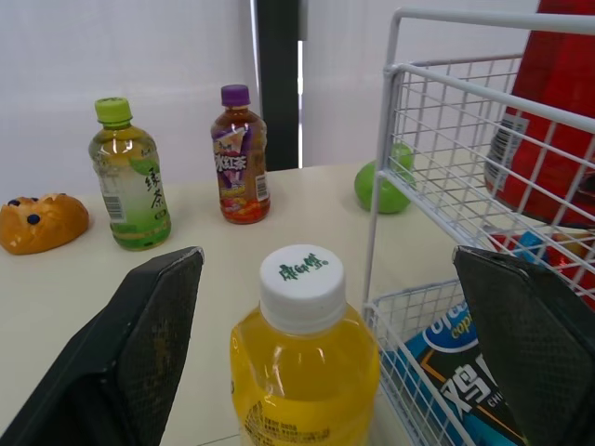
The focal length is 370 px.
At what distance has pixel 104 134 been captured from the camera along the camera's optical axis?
354mm

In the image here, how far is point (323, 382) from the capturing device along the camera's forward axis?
125mm

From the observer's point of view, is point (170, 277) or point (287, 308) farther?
point (287, 308)

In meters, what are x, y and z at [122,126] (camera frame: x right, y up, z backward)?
(-0.173, 0.094, -0.355)

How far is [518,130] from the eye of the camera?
15.0 centimetres

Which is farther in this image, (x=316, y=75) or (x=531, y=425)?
(x=316, y=75)

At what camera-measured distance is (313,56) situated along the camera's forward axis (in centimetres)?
64.3

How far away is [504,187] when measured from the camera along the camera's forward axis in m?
0.16

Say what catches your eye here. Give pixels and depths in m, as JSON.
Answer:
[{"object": "smaller purple-capped bottle", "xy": [239, 158], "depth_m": 0.406}, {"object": "green-tea bottle", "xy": [130, 177], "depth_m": 0.364}, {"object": "yellow bottle", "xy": [303, 371], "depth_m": 0.126}, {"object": "ribbed white cap", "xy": [301, 276], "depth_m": 0.122}]

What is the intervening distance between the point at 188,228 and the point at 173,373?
38.7cm

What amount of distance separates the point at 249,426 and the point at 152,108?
60.6 centimetres

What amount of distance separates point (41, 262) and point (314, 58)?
52.0cm

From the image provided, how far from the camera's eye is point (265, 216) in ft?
1.51

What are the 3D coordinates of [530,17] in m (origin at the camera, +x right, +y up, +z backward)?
(0.066, 0.059, -0.103)

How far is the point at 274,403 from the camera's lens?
125 mm

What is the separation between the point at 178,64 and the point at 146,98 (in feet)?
0.26

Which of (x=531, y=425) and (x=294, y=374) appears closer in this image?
(x=531, y=425)

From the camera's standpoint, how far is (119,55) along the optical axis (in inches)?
22.59
